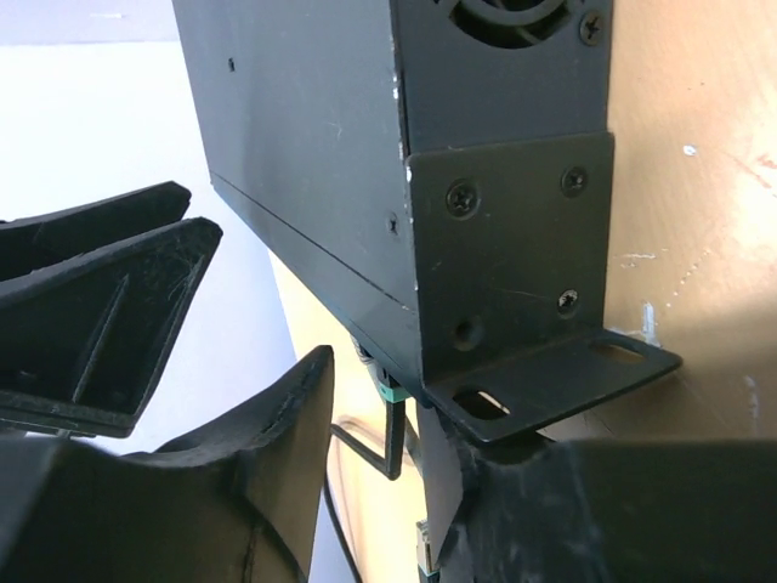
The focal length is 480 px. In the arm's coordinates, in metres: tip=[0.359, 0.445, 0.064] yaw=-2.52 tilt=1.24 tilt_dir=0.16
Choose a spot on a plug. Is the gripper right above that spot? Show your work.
Plug: pixel (385, 394)
Where the gripper would land: (374, 357)
Error right in the image ≈ 0.007 m
Error up in the image ≈ -0.010 m
Image right, in the arm's axes = (cos(yaw), sin(yaw)) = (cos(-2.52), sin(-2.52)) = (-0.813, -0.582)
Image up, in the arm's axes = (-sin(yaw), cos(yaw)) = (0.582, -0.813)
Move = error right × image right + error up × image up = 0.007 × (-0.813, -0.582) + (-0.010) × (0.582, -0.813) = (-0.012, 0.004) m
New position = tip + move = (0.359, 0.445) + (-0.012, 0.004) = (0.347, 0.449) m
Length of the move = √((-0.012)² + 0.004²) = 0.013 m
Lined up (within 0.02 m)? 0.013 < 0.02, so yes
